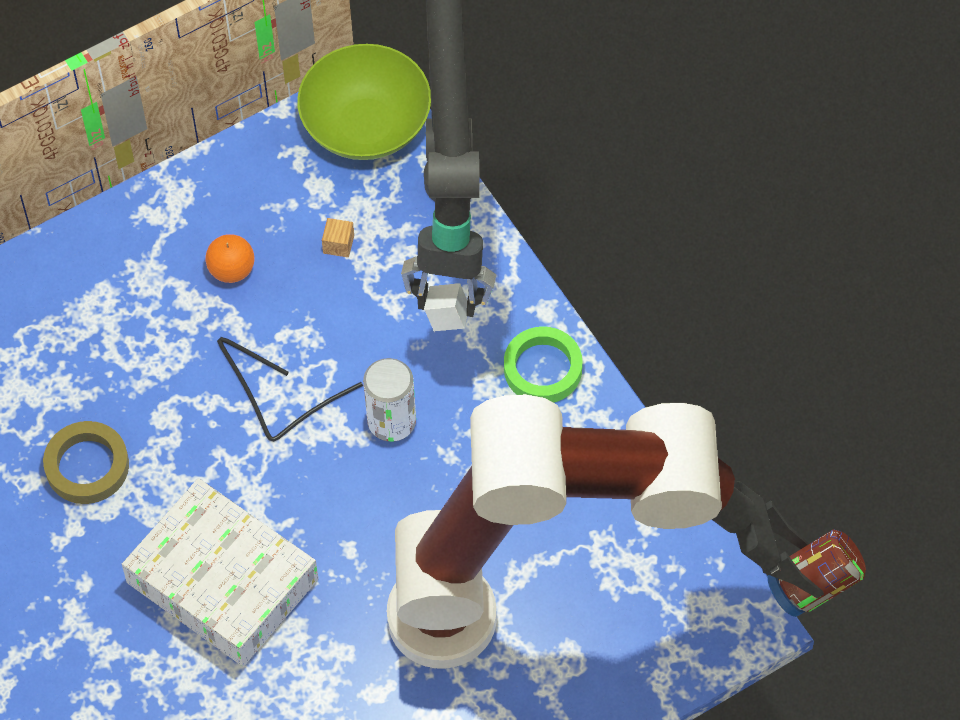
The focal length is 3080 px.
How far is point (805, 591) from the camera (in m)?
3.877
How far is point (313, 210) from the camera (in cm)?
431.5
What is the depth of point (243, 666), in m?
3.987
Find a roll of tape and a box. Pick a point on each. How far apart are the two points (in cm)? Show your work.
Roll of tape: at (78, 436), depth: about 413.2 cm
Box: at (220, 571), depth: about 398.6 cm
Gap across the image: about 26.5 cm
Depth gap = 413.2 - 398.6 = 14.6 cm
Total distance = sqrt(gap across the image^2 + depth gap^2) = sqrt(26.5^2 + 14.6^2) = 30.3 cm
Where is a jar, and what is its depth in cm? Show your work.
Pixel: (824, 569)
Edges: (776, 598), (857, 548)
Apparent size = sqrt((857 - 776)^2 + (598 - 548)^2) = 95 px
Physical size: about 12.0 cm
Depth = focal length * physical size / apparent size = 3080 * 12.0 / 95 = 389.1 cm
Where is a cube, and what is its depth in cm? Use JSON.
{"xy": [338, 237], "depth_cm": 425.0}
